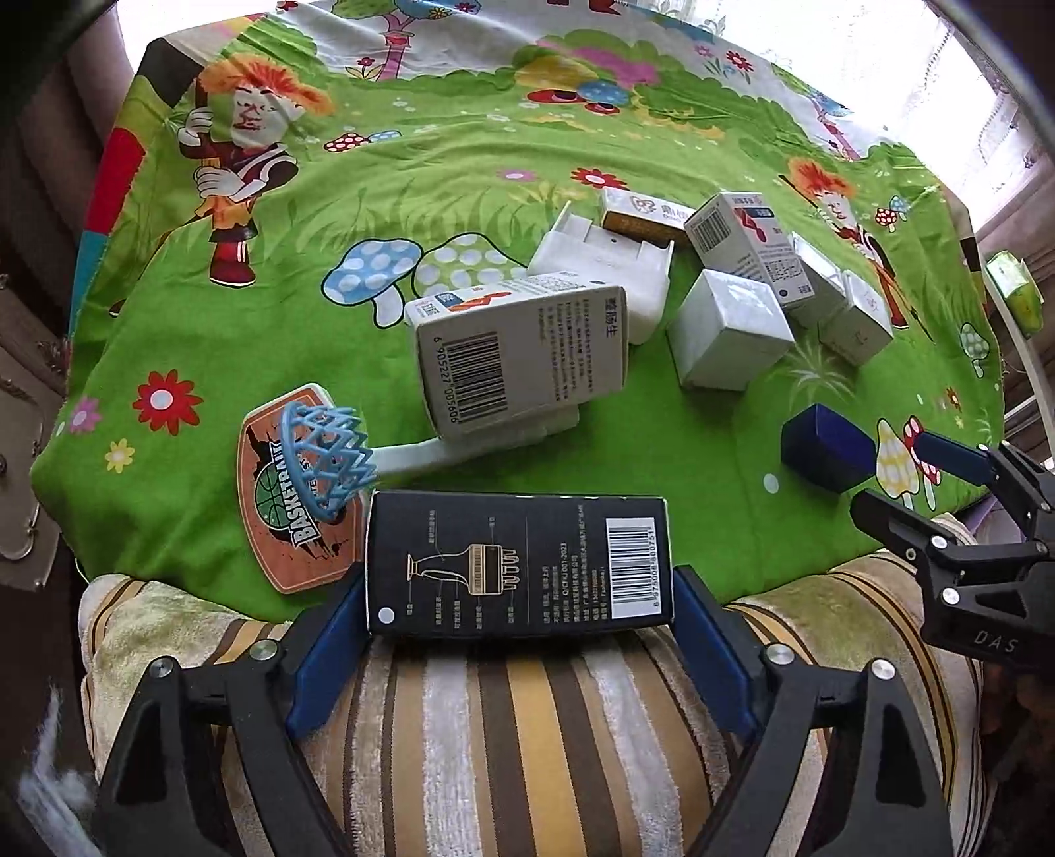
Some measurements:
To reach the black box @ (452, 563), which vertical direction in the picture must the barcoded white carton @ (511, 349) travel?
down
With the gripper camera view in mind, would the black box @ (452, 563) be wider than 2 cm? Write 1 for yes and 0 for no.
1
